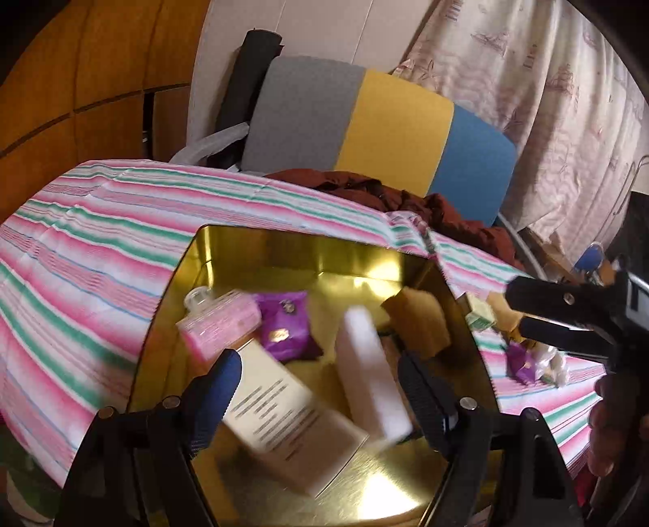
Compare the depth of the tan sponge @ (x=420, y=320) and the pink bottle @ (x=219, y=326); which is closer to the camera?
Answer:
It looks like the pink bottle is nearer.
Camera distance of the white sponge block @ (x=371, y=365)?
Answer:
Around 5.9 inches.
The cream box @ (x=292, y=422): less than 6 inches from camera?
Answer:
yep
Quick one: depth of the purple packet @ (x=286, y=326)?
Answer:
About 8.0 inches from the camera.
what's the gap in depth from the spot at (x=148, y=285) to the spot at (x=319, y=71)
Answer:
By about 18.9 inches.
If I'm looking through this camera, how far away is the gold tin @ (x=227, y=251)?
Answer:
10.4 inches.
Depth of the spot at (x=134, y=168) from the viewer?
Answer:
Depth: 16.0 inches.
Nearer to camera: the spot at (x=423, y=231), or the spot at (x=125, y=361)?
Answer:
Going with the spot at (x=125, y=361).
